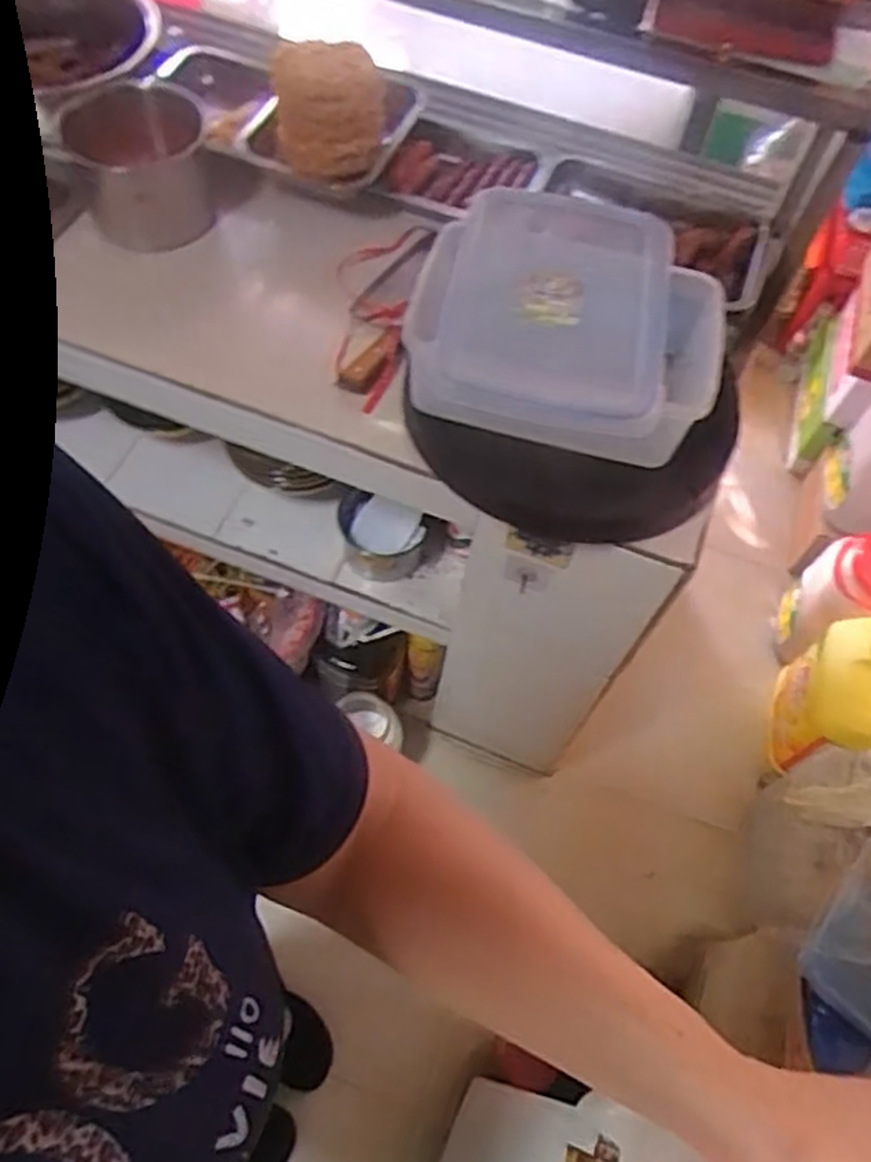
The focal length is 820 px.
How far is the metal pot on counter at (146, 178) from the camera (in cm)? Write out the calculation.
Endpoints: (137, 83), (137, 252)
Physical size ≈ 20.4 cm
Apparent size = 252 - 83 = 169 px
Distance = focal length * physical size / apparent size = 820 * 20.4 / 169 = 99.0 cm
